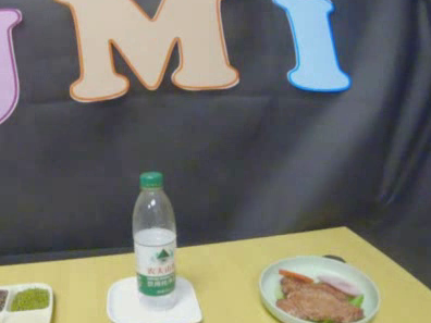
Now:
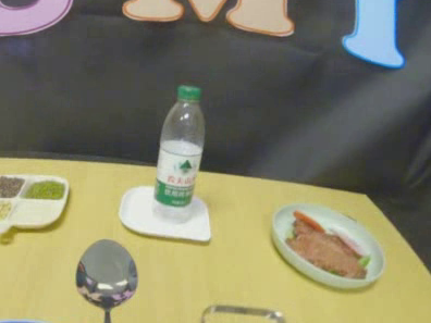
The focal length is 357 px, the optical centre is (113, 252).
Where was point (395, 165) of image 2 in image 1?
[367, 188]
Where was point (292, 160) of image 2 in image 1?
[265, 213]
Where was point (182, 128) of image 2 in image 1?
[151, 216]
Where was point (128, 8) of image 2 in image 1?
[75, 90]
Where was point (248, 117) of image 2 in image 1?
[212, 181]
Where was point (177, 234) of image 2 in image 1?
[169, 321]
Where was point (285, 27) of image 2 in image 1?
[230, 78]
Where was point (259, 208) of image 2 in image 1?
[243, 274]
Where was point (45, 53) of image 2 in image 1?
[3, 151]
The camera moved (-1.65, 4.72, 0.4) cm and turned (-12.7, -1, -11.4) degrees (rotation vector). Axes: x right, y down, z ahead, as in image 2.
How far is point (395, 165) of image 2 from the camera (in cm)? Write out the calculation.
In image 1: (367, 188)
Lens distortion: too large to triangulate
Depth by eye ~ 67.2 cm
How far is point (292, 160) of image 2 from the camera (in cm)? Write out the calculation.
In image 1: (265, 213)
Lens distortion: too large to triangulate
Depth by eye ~ 73.1 cm
